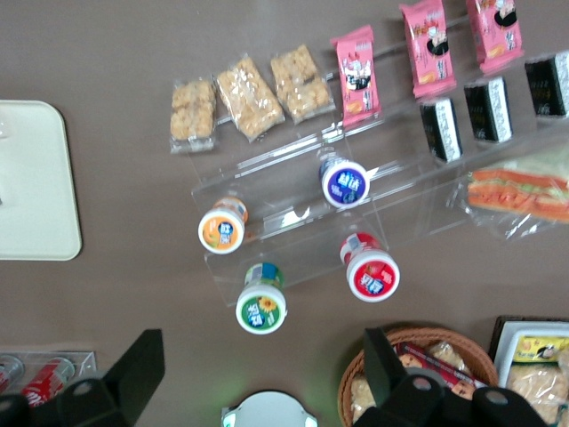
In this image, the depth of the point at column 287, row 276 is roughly 45.7 cm.
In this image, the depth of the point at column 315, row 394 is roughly 68.5 cm.
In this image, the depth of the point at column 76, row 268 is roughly 61.0 cm.
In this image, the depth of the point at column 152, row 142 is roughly 55.5 cm.
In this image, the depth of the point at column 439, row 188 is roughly 57.7 cm.
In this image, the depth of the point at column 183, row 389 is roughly 67.9 cm.
